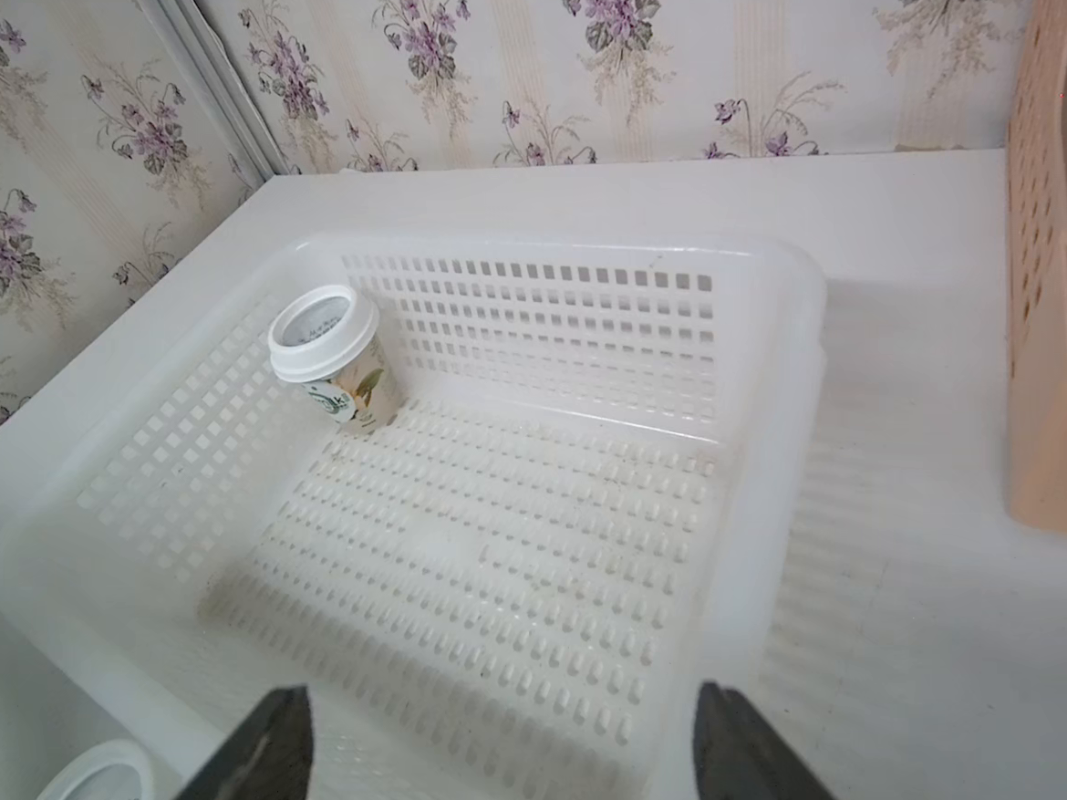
- Regardless of distance from the camera, which is larger, the white basket at 500,570 or the yogurt cup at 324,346?
- the white basket
- Which way must the yogurt cup move to reach the white basket at 500,570, left or right?
- right
- To place the white basket at 500,570 at the yogurt cup, would a person move it down or up in the picture?
- up
